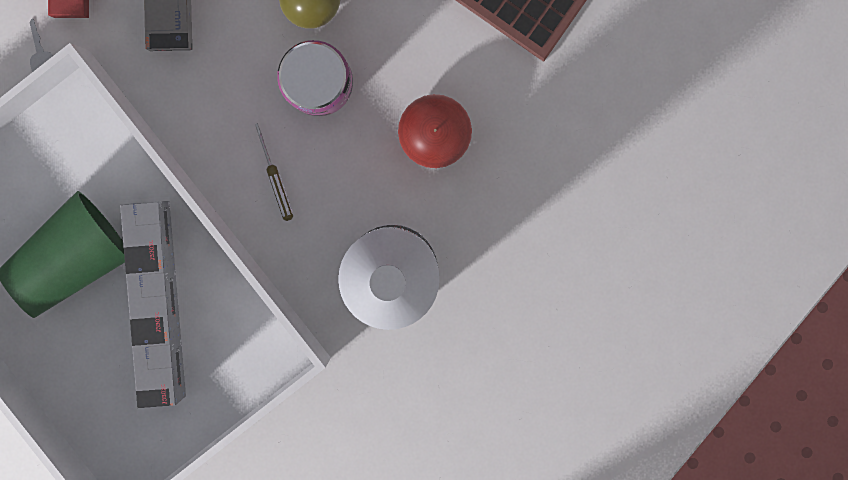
### Has point column 289, row 163 got more than 400 cm of space between it and the camera? Answer yes or no.
no

### What is the true 3D distance from point column 206, row 448 to the bottle near column 389, row 277 in centimeters?
36 cm

### The cup near column 62, row 257 is how far from the camera in centimeters?
208 cm

### How far back from the lens is the box near column 153, row 303 in centimeters?
206 cm

### depth check: the screwdriver near column 276, row 184 vs the bottle near column 389, row 277, which is farther
the screwdriver

### Tell me if point column 340, row 7 is nearer to the camera than 150 cm. Answer yes or no.
no

### Quick check: how far is the screwdriver near column 276, row 184 from the box near column 153, row 303 in centimeters?
18 cm

